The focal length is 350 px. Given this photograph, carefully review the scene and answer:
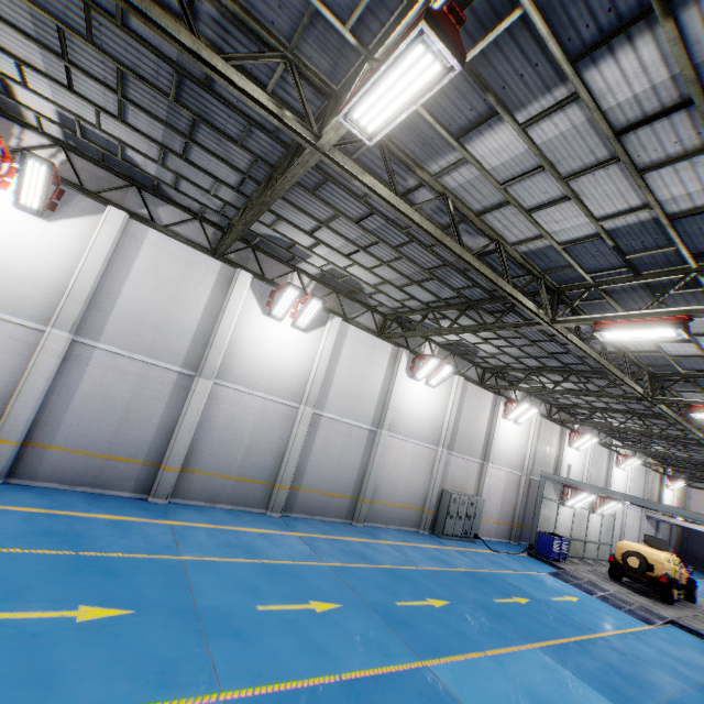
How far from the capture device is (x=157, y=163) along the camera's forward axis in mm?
9508

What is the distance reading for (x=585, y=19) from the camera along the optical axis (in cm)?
415

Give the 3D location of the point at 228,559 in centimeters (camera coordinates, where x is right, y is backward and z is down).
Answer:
(-303, -862, 508)

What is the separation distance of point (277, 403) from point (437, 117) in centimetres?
1033

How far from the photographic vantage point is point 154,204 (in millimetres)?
11180

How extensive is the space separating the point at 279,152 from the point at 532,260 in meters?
6.67

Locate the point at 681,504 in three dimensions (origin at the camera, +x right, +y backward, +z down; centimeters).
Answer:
(3586, -3831, 1658)

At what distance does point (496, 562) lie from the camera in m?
15.7

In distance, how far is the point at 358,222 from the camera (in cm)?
949

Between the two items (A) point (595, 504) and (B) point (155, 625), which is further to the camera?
(A) point (595, 504)

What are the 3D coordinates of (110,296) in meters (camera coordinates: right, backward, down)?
(-7.19, -10.48, -1.65)

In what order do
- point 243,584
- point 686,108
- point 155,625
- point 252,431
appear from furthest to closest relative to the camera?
point 252,431
point 243,584
point 155,625
point 686,108

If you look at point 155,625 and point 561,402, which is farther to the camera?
point 561,402

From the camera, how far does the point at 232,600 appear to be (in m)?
7.00

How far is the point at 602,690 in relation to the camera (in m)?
7.73

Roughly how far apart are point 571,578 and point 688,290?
14.8 metres

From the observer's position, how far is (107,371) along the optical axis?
410 inches

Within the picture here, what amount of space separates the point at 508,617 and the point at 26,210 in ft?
57.2

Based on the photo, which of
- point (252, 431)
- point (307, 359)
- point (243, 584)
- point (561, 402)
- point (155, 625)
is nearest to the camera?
point (155, 625)

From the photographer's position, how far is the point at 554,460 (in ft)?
79.1

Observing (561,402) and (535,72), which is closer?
(535,72)

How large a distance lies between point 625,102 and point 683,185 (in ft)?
6.75

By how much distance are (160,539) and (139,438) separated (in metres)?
3.48
